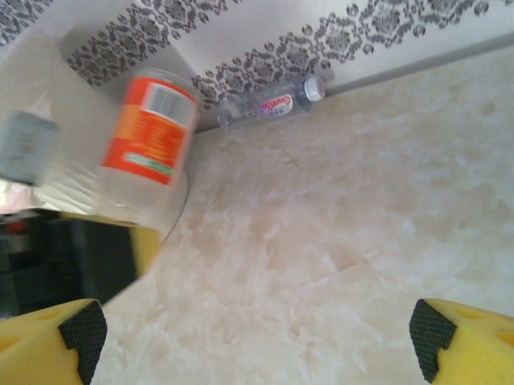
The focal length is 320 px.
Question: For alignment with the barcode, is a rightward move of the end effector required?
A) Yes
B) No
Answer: B

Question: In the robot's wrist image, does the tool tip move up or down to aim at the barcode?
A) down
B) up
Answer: B

